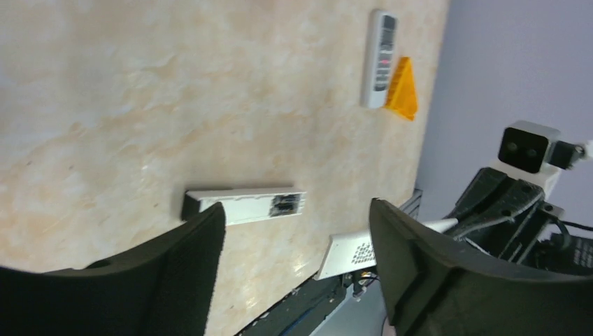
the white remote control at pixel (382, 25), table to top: 0.7 inches
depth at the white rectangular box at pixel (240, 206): 11.1 inches
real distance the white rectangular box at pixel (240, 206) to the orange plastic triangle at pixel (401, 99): 14.9 inches
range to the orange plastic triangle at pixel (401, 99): 21.0 inches
